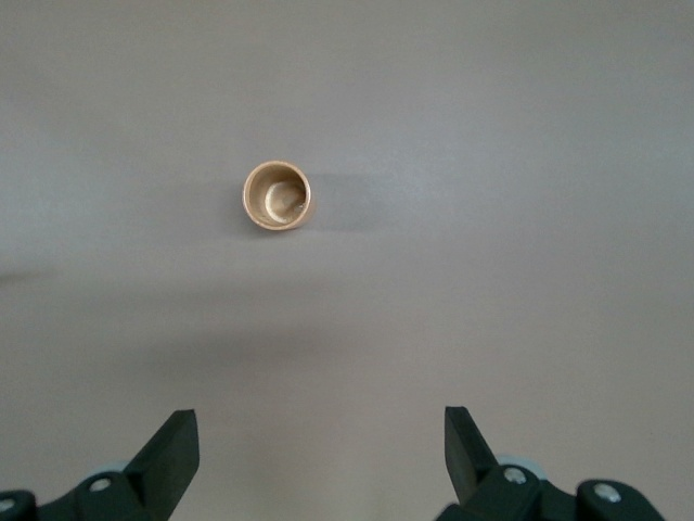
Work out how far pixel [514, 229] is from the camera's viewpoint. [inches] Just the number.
25.0
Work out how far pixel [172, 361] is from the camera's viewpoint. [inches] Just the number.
25.2
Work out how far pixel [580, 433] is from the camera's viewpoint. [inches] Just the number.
26.3
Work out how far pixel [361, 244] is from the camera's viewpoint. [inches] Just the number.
24.9
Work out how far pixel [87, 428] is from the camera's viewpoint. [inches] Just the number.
25.4
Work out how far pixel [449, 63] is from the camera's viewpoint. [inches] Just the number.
23.9
